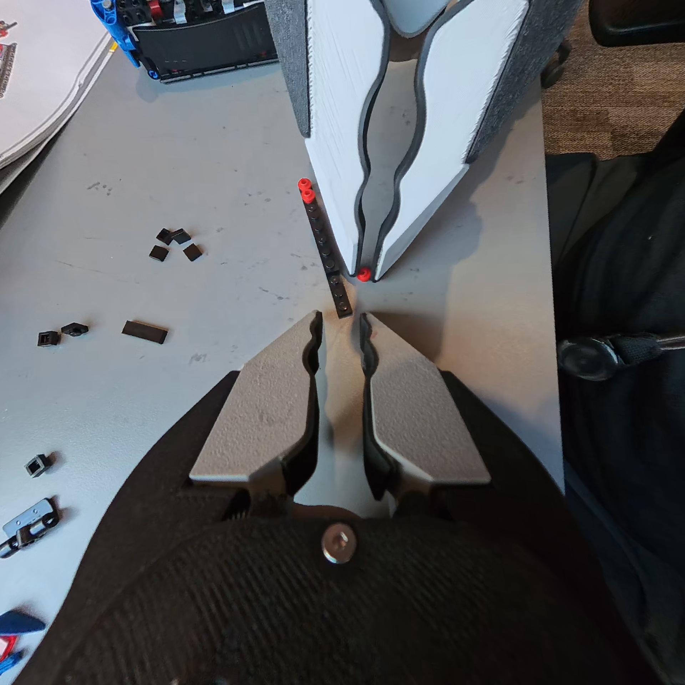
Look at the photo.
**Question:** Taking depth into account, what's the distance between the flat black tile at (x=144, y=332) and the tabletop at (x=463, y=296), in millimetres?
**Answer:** 176 millimeters

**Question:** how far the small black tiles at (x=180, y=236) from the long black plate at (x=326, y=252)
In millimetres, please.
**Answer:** 88 millimeters

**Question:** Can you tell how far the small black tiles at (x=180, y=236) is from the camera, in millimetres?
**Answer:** 170 millimeters

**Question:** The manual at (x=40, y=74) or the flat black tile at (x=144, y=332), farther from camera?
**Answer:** the manual

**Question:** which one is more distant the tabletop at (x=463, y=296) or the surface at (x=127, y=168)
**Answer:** the surface at (x=127, y=168)

